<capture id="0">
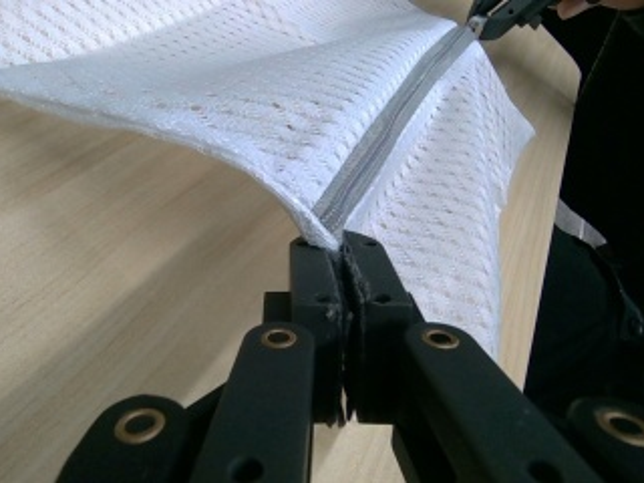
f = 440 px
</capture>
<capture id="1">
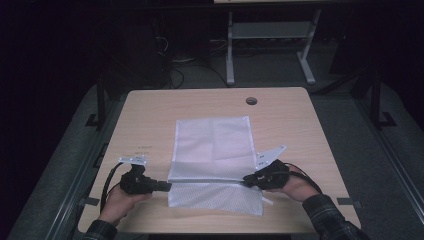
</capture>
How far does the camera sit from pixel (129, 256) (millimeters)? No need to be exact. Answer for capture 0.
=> 131 mm
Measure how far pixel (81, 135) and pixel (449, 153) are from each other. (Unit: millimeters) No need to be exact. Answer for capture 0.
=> 155 mm
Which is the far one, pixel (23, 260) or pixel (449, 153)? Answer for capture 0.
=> pixel (449, 153)
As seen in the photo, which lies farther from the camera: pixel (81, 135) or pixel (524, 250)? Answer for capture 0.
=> pixel (524, 250)
